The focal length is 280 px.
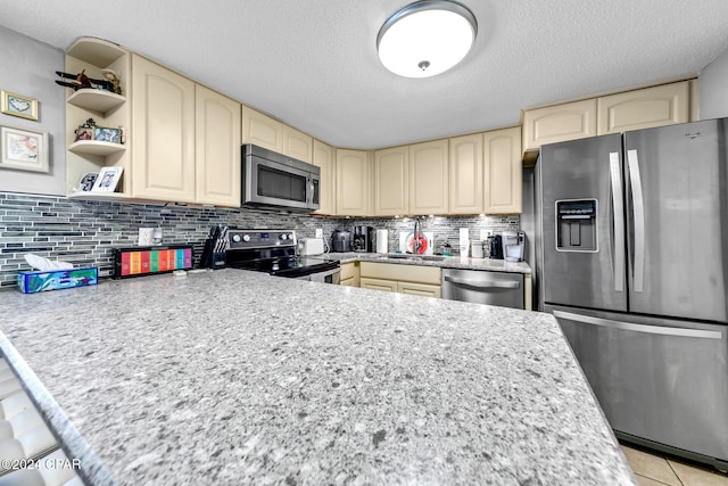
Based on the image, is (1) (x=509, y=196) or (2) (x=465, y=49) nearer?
(2) (x=465, y=49)

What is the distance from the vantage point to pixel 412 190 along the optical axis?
10.1ft

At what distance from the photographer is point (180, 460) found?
29cm

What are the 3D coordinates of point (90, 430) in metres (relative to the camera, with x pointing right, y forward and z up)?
(-0.34, 0.34, -0.23)

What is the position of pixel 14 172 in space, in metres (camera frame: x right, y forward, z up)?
(-1.73, 1.36, 0.35)

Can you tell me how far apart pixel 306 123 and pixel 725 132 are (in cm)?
266

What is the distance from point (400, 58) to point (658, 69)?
1656 mm

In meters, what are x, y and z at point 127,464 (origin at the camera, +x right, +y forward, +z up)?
(-0.25, 0.29, -0.23)

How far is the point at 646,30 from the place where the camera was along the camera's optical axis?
4.49ft

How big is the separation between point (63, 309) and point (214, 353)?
818 mm

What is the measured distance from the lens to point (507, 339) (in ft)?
2.14

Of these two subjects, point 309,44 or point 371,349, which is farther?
point 309,44

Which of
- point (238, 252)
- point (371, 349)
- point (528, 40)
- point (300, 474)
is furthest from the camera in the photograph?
point (238, 252)

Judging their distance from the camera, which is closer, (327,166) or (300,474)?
(300,474)

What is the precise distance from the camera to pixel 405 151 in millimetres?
3131

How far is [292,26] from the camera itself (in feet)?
4.41

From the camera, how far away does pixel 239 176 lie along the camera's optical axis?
2.13 metres

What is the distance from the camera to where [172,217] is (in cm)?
198

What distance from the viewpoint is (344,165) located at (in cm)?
325

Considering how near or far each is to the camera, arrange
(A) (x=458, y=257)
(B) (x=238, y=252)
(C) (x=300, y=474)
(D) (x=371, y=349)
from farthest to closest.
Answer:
(A) (x=458, y=257)
(B) (x=238, y=252)
(D) (x=371, y=349)
(C) (x=300, y=474)

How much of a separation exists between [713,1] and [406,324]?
1.96 m

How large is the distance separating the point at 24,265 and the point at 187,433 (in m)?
1.84

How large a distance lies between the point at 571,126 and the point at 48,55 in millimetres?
3304
